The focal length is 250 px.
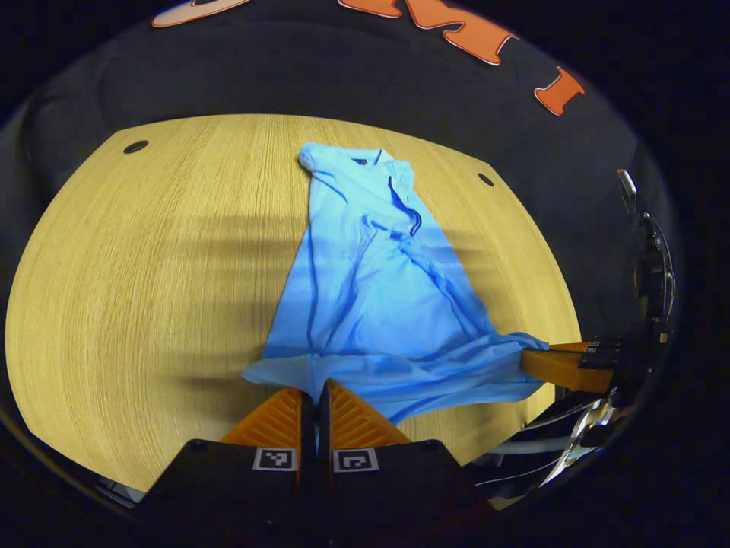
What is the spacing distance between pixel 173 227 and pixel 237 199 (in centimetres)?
9.5

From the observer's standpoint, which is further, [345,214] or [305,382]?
[345,214]

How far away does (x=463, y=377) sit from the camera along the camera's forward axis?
22.1 centimetres

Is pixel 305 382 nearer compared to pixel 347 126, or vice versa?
pixel 305 382

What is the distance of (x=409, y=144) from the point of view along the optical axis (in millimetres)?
539

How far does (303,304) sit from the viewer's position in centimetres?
23.4

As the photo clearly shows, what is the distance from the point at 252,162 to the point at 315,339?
329 mm

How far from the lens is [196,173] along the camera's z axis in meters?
0.28

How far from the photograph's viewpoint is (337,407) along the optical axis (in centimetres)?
11.2

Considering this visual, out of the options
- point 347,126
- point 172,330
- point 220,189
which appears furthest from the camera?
point 347,126

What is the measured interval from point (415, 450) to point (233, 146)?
50.6cm

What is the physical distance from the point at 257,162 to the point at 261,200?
0.11 metres

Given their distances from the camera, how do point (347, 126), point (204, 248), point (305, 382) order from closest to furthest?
point (305, 382)
point (204, 248)
point (347, 126)

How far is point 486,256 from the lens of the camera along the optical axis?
0.39 m

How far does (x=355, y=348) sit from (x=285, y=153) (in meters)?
0.38

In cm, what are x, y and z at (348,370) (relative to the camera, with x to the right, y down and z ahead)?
(-1.0, 8.7, 18.0)

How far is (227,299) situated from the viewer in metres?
0.21

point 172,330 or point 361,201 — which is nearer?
point 172,330

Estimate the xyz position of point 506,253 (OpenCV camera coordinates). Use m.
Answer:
(0.279, -0.045, 0.418)

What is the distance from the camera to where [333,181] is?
33.2cm

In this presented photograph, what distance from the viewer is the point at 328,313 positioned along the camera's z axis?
233 mm

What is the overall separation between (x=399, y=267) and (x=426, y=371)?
14.2 centimetres

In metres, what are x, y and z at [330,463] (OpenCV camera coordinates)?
(-0.008, 0.078, 0.063)
